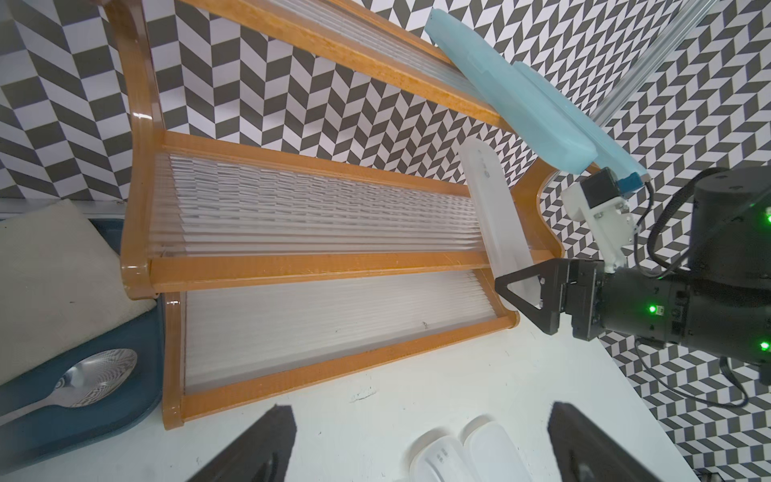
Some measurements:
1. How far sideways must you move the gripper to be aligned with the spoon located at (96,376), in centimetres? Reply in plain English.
Lining my fingers up with the spoon located at (96,376) takes a sideways move of 26.0 cm to the left.
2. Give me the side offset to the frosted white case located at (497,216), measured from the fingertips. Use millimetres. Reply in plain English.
Compared with the fingertips, the frosted white case located at (497,216) sits off to the side by 113 mm to the right.
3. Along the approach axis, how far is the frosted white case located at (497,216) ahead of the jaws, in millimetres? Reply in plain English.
The axial distance from the jaws to the frosted white case located at (497,216) is 259 mm.
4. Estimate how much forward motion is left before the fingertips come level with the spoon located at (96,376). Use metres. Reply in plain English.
Only counting the approach direction, the spoon located at (96,376) is forward of the fingertip plane by 0.097 m.
